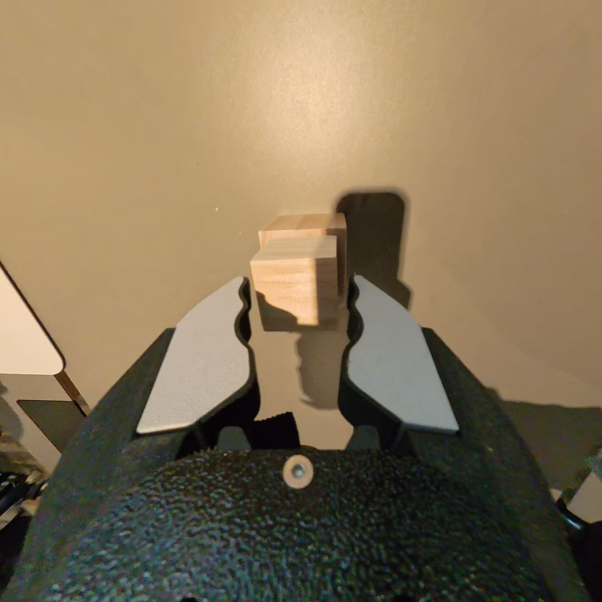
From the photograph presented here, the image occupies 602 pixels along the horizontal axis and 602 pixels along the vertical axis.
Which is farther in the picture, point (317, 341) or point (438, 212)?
point (317, 341)

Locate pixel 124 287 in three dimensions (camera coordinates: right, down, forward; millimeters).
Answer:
(-165, -13, 237)

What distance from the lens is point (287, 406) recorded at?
0.938 ft

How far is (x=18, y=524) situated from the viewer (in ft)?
6.74

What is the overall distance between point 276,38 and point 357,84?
0.171ft

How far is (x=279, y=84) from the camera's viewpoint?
15.2 cm

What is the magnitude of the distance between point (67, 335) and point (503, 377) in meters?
0.44

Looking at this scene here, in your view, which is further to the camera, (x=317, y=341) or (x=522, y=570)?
(x=317, y=341)

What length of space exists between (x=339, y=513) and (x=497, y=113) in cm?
20.8

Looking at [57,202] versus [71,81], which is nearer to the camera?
[71,81]

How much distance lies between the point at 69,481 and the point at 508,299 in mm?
257

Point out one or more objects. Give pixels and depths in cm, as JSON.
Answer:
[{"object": "larger wooden cube", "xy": [303, 224], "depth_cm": 15.2}, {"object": "beige table", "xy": [325, 114], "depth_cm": 15.6}, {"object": "smaller wooden cube", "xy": [286, 286], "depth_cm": 11.7}]

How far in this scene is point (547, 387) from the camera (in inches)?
9.07

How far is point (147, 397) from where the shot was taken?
0.222 ft

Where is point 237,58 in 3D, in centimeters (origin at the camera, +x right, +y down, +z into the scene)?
(-3.7, -14.3, 14.9)

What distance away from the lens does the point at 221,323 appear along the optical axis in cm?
9.4

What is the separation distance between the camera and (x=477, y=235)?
178 mm

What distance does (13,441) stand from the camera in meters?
2.81
